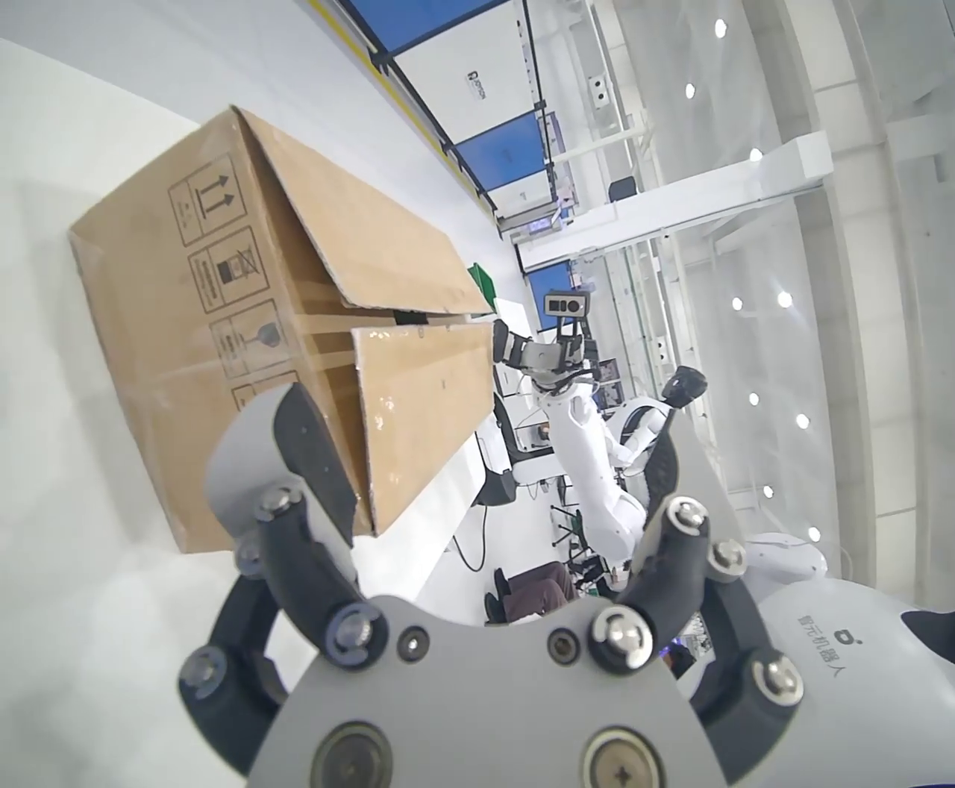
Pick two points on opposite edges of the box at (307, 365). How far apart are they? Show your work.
True size: about 23.7 cm
Edge pixels: (208, 123), (377, 534)
Size in pixels = sqrt((377 - 208)^2 + (534 - 123)^2) = 444 px
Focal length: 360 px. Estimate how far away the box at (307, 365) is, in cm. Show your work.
Distance = focal length * true size / size in pixels = 360 * 23.7 / 444 = 19.2 cm
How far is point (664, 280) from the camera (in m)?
5.87
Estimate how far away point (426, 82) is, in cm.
274.3
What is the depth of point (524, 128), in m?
3.58
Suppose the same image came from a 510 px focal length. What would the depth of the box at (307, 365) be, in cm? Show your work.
Distance = focal length * true size / size in pixels = 510 * 23.7 / 444 = 27.2 cm
